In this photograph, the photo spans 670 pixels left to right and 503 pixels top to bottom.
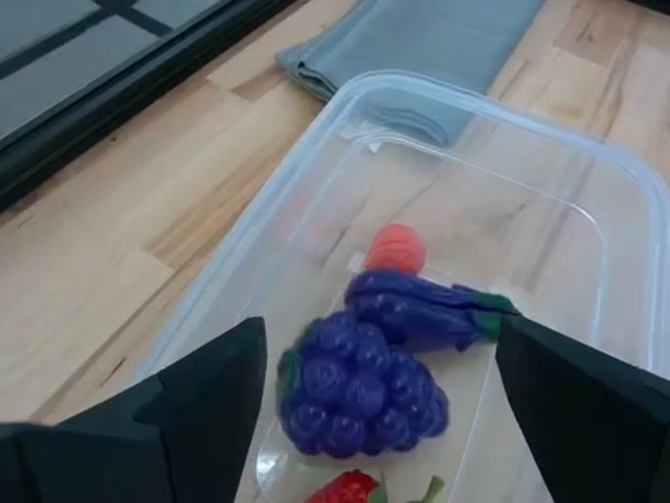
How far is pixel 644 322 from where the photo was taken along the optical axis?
127 mm

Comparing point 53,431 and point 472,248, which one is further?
point 472,248

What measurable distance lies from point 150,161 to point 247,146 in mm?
56

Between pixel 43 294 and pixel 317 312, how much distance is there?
128 millimetres

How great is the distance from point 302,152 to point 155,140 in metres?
0.151

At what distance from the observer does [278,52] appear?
303 millimetres

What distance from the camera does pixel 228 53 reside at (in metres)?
0.312

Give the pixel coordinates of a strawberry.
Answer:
(344, 491)

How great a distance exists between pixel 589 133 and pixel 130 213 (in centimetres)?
28.5

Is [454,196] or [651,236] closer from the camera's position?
[651,236]

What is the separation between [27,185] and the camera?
237 mm

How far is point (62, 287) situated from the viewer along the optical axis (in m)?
0.211

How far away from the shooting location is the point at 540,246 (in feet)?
0.797

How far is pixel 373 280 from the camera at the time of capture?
0.180m

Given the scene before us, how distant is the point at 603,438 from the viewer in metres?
0.068

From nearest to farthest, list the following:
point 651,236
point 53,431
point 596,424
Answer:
point 53,431, point 596,424, point 651,236

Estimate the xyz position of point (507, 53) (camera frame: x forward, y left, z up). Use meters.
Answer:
(0.325, -0.124, 0.143)

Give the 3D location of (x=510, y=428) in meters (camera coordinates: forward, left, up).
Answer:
(0.190, -0.074, -0.075)
